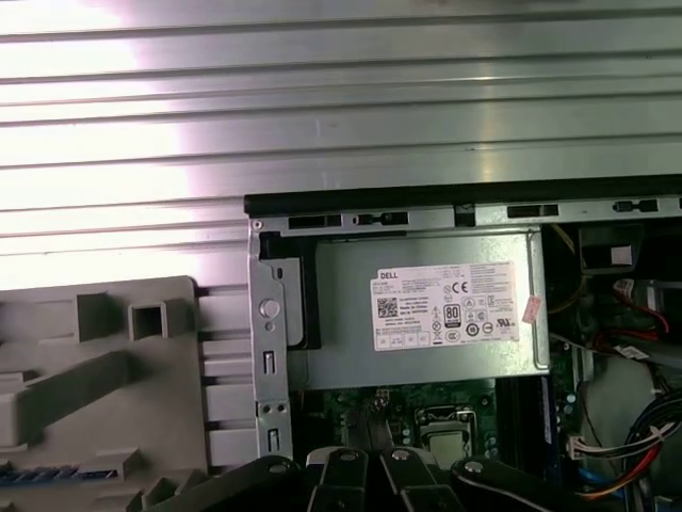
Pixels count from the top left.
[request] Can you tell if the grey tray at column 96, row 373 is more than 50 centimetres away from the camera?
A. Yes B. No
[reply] B
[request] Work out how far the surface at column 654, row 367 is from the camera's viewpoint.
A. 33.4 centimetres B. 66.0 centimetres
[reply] A
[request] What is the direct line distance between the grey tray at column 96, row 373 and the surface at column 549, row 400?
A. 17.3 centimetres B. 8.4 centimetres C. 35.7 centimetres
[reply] C
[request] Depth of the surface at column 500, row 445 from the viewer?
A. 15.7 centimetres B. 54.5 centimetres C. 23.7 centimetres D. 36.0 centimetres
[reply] D
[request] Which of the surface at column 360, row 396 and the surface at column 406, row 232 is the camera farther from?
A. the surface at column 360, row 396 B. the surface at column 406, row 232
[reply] A
